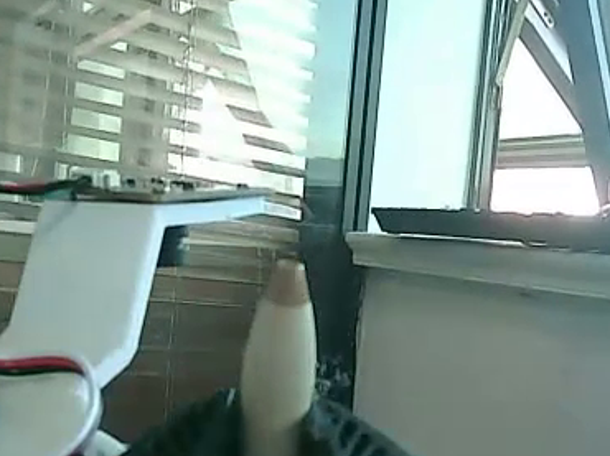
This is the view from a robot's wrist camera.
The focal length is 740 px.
Roughly how far is the cream-coloured pen at (271, 435) from the sill at (592, 260) in the actual scene? The actual distance between the cream-coloured pen at (271, 435) and the sill at (592, 260) is close to 421 millimeters.
Where along the depth axis is the point at (211, 22), counting from the camera? The distance between the lens and the point at (211, 22) is 711 millimeters.
Tell me the distance from the camera to the point at (375, 211). The point at (375, 211) is at a depth of 682 millimeters.
how far away is the cream-coloured pen at (271, 435) from the camera in this shot Seen from the camera, the cream-coloured pen at (271, 435) lies at a depth of 121 millimeters.
closest to cam between the point at (261, 246) and the sill at (592, 260)? The nearer to the camera, of the point at (261, 246) and the sill at (592, 260), is the sill at (592, 260).
Guess how far the point at (371, 404) is from the lens. The depth of the point at (371, 404) is 728 millimeters.
Compute the norm of the vector from the point at (211, 22) to the point at (371, 404). The actual distance between the point at (211, 22) and the point at (371, 404) is close to 399 millimeters.
